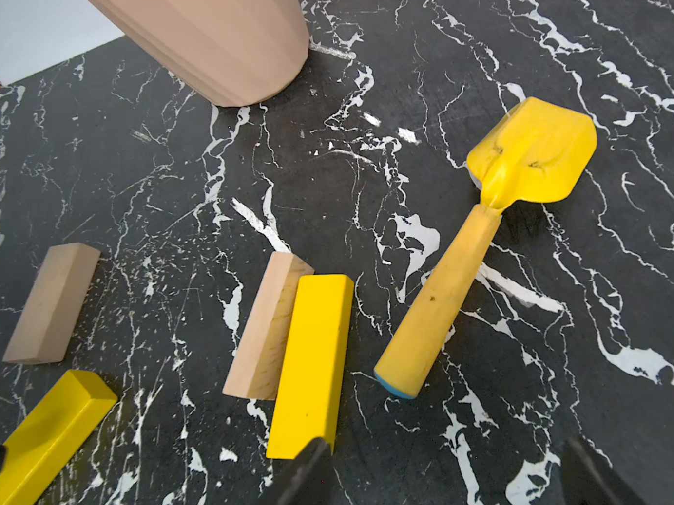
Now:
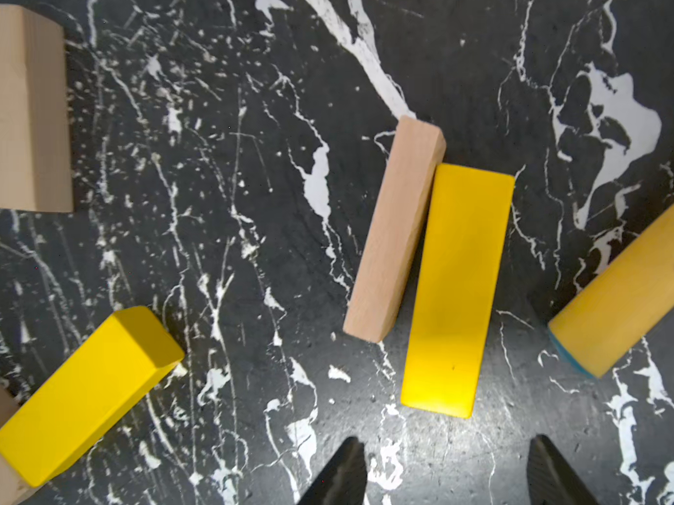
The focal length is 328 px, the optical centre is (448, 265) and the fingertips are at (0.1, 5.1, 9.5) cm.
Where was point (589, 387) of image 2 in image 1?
[427, 422]
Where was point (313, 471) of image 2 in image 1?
out of view
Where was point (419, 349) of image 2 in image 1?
[282, 405]
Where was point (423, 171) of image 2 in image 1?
[282, 278]
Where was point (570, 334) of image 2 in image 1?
[381, 363]
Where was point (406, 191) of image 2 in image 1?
[272, 292]
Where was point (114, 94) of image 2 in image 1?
[118, 281]
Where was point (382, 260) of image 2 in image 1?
[253, 337]
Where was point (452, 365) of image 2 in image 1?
[305, 413]
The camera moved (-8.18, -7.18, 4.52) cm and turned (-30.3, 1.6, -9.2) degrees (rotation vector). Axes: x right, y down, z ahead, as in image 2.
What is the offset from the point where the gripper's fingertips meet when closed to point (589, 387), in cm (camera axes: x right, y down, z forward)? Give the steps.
In image 1: (427, 422)
Lens distortion: small
Corrected for the turn = (427, 422) rotated by (30.3, -1.6, 9.2) degrees = (411, 233)
Shift in x = 411 - 589 = -178 px
Pixels from centre = 411 - 448 = -37 px
Depth = (focal length * move right - pixels from centre * move ahead) / shift = (328 * (-8.18) - (-37) * 4.52) / (-178) = (-2683.04 - (-167.24)) / (-178) = -2515.8 / (-178) = 14.1 cm
Right of the camera: about 6.1 cm
Down from the camera: about 4.9 cm
Offset = (right, down, depth) - fingertips = (6.1, 4.9, 14.1) - (0.1, 5.1, 9.5) = (6.0, -0.2, 4.6) cm
Would closing now pinch that exact spot? no
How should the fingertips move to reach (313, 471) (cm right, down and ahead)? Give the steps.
In image 1: out of view, so can't triangulate
Estimated depth: about 15.7 cm
Right of the camera: about -6.5 cm
Down from the camera: about 9.2 cm
Offset = (right, down, depth) - fingertips = (-6.5, 9.2, 15.7) - (0.1, 5.1, 9.5) = (-6.6, 4.1, 6.2) cm
Would closing now pinch that exact spot? no
